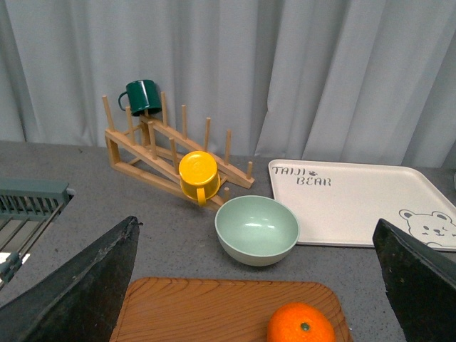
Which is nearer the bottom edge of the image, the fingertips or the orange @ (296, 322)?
the orange @ (296, 322)
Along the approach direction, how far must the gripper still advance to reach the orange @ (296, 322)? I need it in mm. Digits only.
104
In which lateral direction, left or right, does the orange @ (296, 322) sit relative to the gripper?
right
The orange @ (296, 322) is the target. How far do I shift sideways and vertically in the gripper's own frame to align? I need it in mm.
right 64, down 221
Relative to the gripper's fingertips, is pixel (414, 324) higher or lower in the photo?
lower
